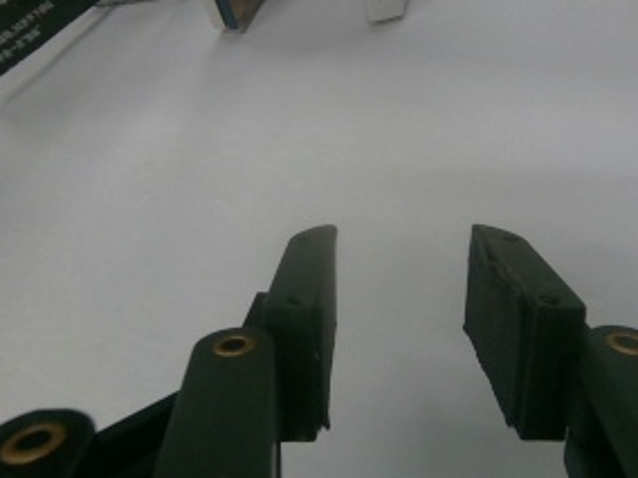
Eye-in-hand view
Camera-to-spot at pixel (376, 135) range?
about 0.188 m

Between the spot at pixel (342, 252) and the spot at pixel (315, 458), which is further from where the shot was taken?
the spot at pixel (342, 252)

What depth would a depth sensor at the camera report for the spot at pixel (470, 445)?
about 0.119 m

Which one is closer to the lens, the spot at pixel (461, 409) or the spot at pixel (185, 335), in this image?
the spot at pixel (461, 409)

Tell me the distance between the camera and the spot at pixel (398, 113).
about 0.191 m

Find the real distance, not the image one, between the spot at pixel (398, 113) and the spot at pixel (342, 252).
about 0.065 m

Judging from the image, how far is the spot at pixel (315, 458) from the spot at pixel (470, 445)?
about 0.041 m

